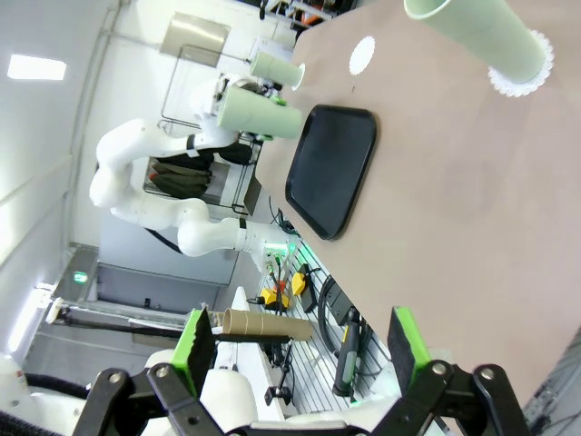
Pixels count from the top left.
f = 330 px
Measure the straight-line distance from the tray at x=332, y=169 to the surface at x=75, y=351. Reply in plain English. The distance separating the tray at x=332, y=169 and the surface at x=75, y=351 is roughly 341.4 cm.
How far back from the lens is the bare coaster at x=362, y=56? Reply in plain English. The distance between the lens and the bare coaster at x=362, y=56 is 64.3 cm.
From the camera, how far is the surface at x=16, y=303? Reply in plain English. The camera's distance to the surface at x=16, y=303 comes out to 259.2 cm.
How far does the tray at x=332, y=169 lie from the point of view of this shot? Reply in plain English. The camera sees the tray at x=332, y=169 at a depth of 68.3 cm.
